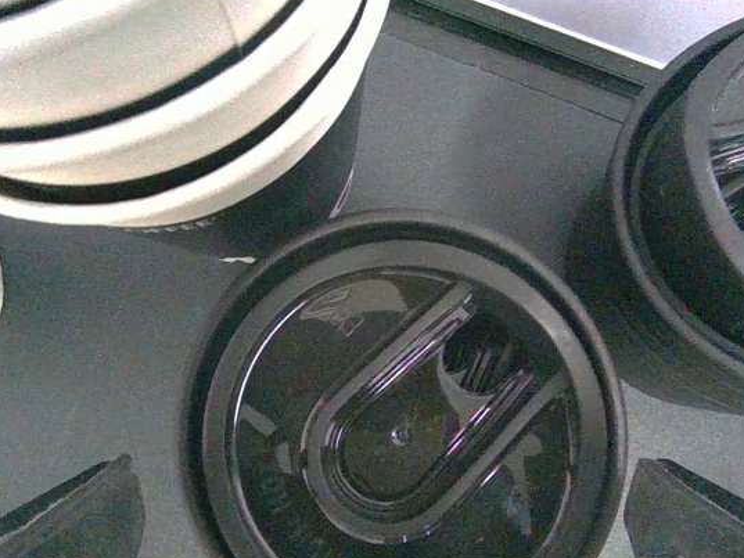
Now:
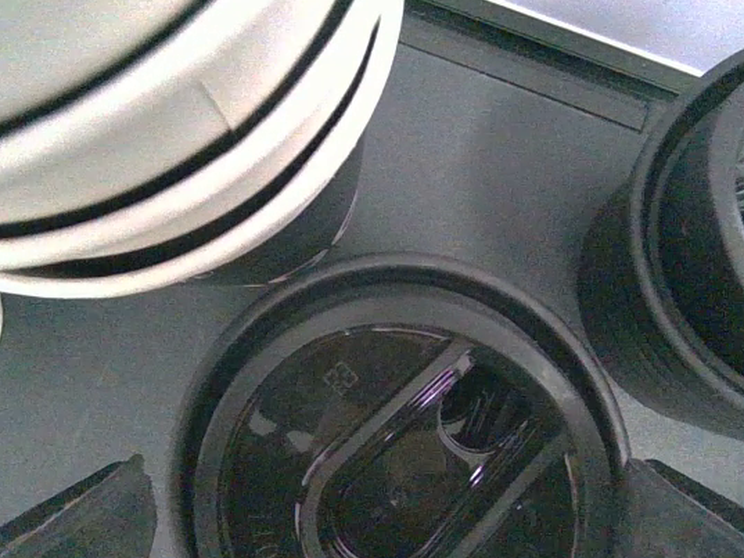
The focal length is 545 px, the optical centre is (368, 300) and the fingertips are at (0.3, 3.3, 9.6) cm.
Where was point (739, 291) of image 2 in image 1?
[714, 245]
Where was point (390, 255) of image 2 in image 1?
[385, 210]
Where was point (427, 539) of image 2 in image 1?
[428, 476]
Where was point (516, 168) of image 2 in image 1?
[505, 154]
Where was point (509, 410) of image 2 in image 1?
[508, 357]
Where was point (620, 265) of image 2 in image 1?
[604, 236]
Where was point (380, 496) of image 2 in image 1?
[383, 435]
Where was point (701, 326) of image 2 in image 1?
[682, 289]
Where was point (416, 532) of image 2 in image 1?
[418, 470]
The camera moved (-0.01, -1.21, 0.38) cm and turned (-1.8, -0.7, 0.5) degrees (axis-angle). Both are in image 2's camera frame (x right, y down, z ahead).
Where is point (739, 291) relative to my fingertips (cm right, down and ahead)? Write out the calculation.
Match in image 1: (714, 245)
Lens distortion: small
Corrected for the turn = (714, 245) rotated by (1.8, 0.7, -0.5) degrees = (724, 224)
Disparity in y = 224 - 291 = -67 px
Pixels from centre = 224 - 300 = -76 px
Depth = (focal length * move down - pixels from centre * move ahead) / disparity = (545 * (-1.21) - (-76) * 0.38) / (-67) = (-659.45 - (-28.88)) / (-67) = -630.57 / (-67) = 9.4 cm
Right of the camera = (x - centre x) * depth / focal length = (739 - 368) * 9.4 / 545 = 6.4 cm
Down from the camera = (y - centre y) * depth / focal length = (291 - 300) * 9.4 / 545 = -0.2 cm
From the fingertips = (right, down, depth) - fingertips = (6.4, -0.2, 9.4) - (0.3, 3.3, 9.6) = (6.1, -3.5, -0.2) cm
If I closed now, would that point be between the fingertips? no
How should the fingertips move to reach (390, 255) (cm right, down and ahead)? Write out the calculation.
Match in image 1: (385, 210)
Lens distortion: small
Corrected for the turn = (385, 210) rotated by (1.8, 0.7, -0.5) degrees = (391, 192)
Disparity in y = 192 - 255 = -63 px
Pixels from centre = 192 - 300 = -108 px
Depth = (focal length * move down - pixels from centre * move ahead) / disparity = (545 * (-1.21) - (-108) * 0.38) / (-63) = (-659.45 - (-41.04)) / (-63) = -618.41 / (-63) = 9.8 cm
Right of the camera = (x - centre x) * depth / focal length = (390 - 368) * 9.8 / 545 = 0.4 cm
Down from the camera = (y - centre y) * depth / focal length = (255 - 300) * 9.8 / 545 = -0.8 cm
From the fingertips = (right, down, depth) - fingertips = (0.4, -0.8, 9.8) - (0.3, 3.3, 9.6) = (0.1, -4.1, 0.2) cm
If I closed now, would that point be between the fingertips? no
